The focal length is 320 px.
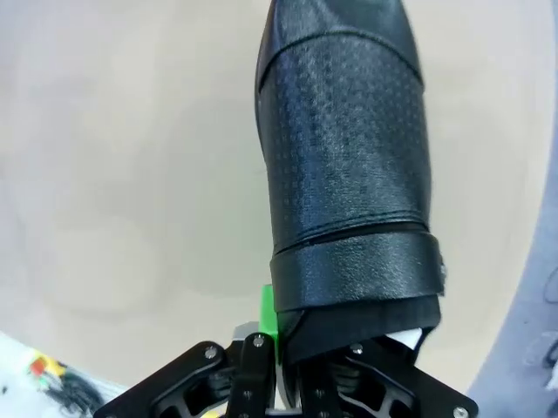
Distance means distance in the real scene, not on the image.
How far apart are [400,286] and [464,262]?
22.2cm

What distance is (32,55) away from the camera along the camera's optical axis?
0.817 ft

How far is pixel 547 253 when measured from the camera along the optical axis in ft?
3.55

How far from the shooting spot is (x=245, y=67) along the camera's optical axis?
233 mm

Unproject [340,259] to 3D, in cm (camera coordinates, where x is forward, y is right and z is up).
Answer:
(9.2, 1.8, -1.3)

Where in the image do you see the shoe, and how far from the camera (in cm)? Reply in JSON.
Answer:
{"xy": [348, 173], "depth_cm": 9.5}

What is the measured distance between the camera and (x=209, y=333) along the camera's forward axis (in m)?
0.33

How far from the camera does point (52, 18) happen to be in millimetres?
233

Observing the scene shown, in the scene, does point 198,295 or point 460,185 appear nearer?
point 460,185

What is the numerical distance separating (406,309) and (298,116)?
0.232ft

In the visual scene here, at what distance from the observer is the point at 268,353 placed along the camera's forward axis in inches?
3.79

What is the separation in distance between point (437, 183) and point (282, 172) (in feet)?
0.62

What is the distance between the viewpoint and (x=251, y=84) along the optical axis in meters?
0.24

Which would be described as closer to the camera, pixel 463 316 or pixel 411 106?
pixel 411 106

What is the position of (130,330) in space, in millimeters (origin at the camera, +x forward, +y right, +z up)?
(349, -186, -144)

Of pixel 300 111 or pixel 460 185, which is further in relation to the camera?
pixel 460 185

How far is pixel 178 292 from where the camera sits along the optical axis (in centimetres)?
31.4

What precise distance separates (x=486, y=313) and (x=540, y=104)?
8.56 inches
